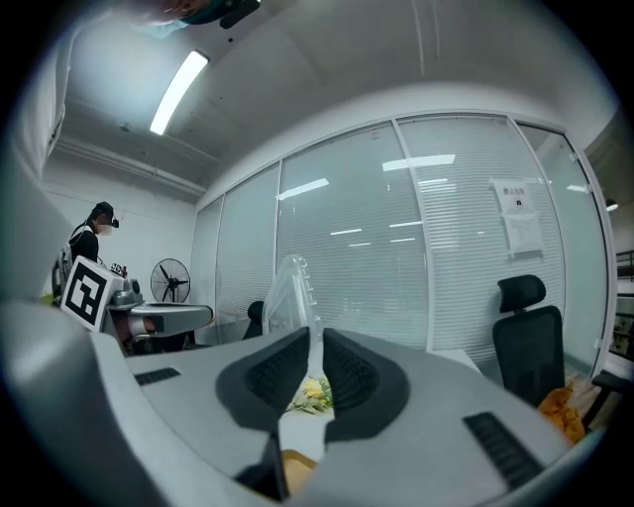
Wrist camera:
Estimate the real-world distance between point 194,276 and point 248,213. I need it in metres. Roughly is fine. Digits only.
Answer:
1.6
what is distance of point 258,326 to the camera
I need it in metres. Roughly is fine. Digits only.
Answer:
1.0
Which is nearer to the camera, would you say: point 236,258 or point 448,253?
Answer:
point 448,253
